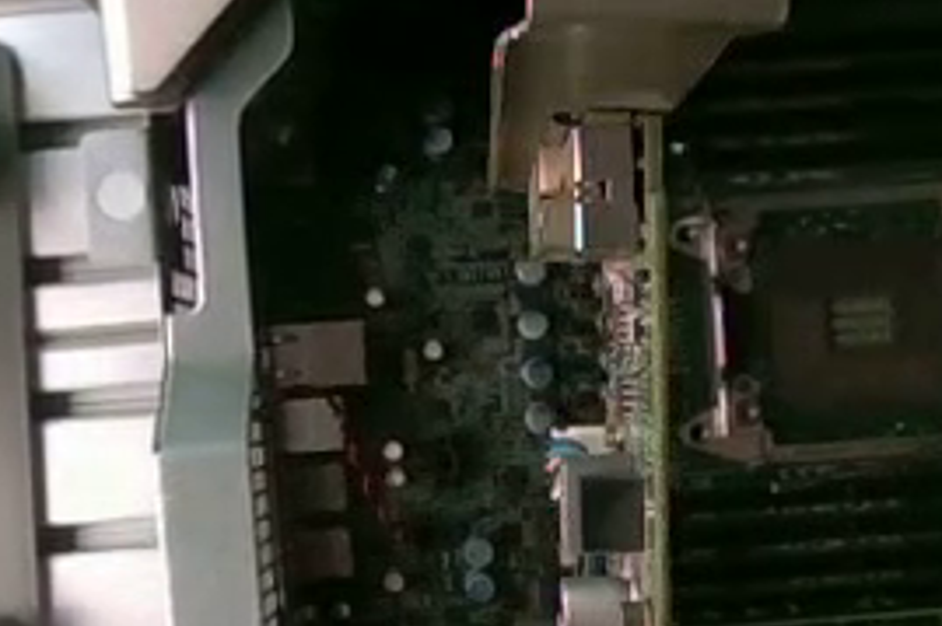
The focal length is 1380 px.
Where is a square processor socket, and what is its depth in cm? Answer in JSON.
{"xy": [856, 313], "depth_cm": 38.8}
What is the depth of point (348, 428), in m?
0.37
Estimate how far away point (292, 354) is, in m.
0.36
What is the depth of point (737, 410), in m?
0.39
